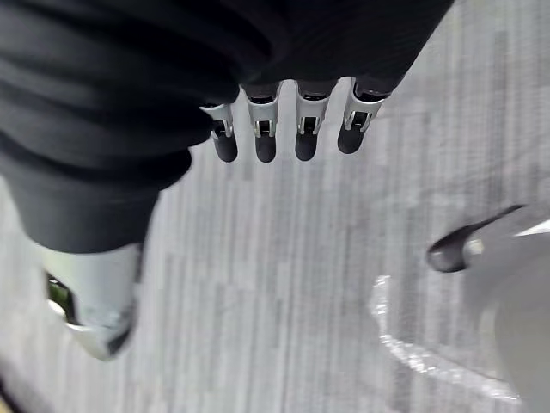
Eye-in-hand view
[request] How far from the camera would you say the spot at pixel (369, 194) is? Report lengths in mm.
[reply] 576 mm
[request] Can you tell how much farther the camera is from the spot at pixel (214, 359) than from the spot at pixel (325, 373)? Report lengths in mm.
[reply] 118 mm
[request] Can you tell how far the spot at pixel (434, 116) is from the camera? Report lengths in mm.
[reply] 533 mm
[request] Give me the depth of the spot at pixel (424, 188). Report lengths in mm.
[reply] 535 mm
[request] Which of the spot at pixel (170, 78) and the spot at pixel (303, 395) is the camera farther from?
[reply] the spot at pixel (303, 395)
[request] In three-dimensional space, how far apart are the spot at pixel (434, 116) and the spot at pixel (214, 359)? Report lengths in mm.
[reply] 804 mm
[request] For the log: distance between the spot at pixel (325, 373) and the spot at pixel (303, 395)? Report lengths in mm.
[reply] 83 mm
